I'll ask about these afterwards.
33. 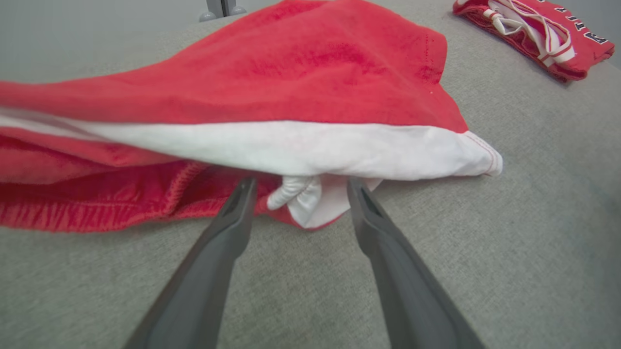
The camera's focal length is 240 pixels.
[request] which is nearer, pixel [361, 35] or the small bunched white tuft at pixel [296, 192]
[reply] The small bunched white tuft at pixel [296, 192].
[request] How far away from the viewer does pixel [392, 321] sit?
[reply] Roughly 6.2 cm.
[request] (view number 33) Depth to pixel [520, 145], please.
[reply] Around 18.8 cm.
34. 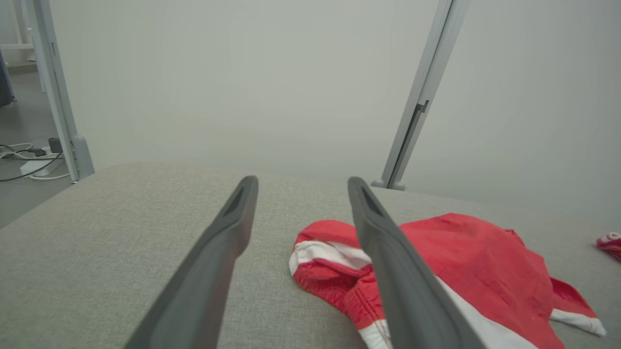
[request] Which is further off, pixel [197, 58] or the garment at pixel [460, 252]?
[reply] My answer is pixel [197, 58].
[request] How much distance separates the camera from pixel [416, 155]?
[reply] The camera is 72.2 cm from pixel [416, 155].
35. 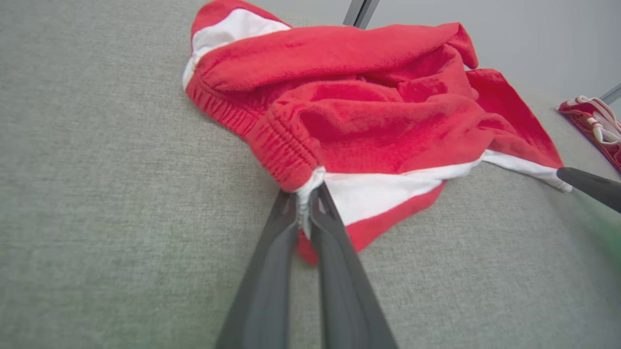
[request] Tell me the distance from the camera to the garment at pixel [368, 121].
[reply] Close to 11.9 cm.
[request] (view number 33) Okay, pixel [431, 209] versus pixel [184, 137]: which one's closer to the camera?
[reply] The closer one is pixel [184, 137].
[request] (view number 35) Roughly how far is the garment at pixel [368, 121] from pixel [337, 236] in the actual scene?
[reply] 6.7 cm
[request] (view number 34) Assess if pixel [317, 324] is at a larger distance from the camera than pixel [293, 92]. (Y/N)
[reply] N.
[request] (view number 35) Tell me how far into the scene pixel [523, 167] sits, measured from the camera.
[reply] Estimated at 19.5 cm.
